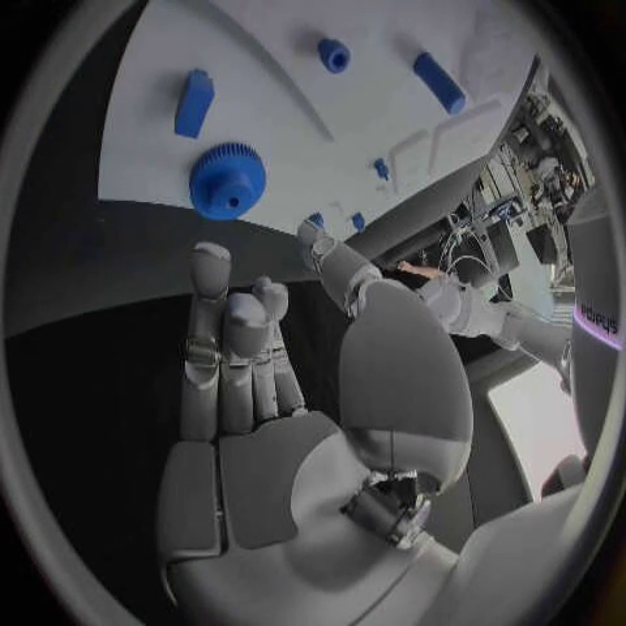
Find the distance between pixel (x=254, y=196) and the camera. Roughly is fine. Write numbers in words.
one hundred twenty-nine millimetres
How far is pixel (x=347, y=118) from where the picture was taken? Roughly is fine. Write numbers in words.
ninety-seven millimetres
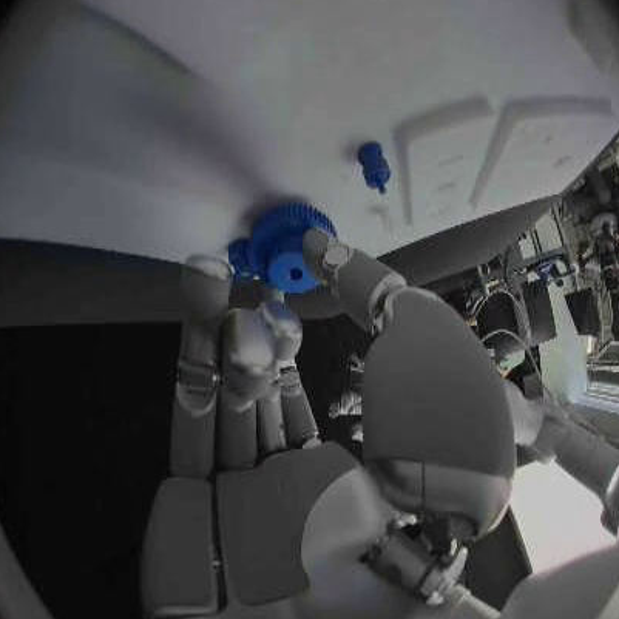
Find the distance between pixel (x=368, y=147) and the camera. Roughly is fine. Write numbers in words.
ninety-one millimetres
How far is pixel (x=207, y=169) from where the picture was taken? Roughly is fine. Write numbers in words.
eighty-three millimetres
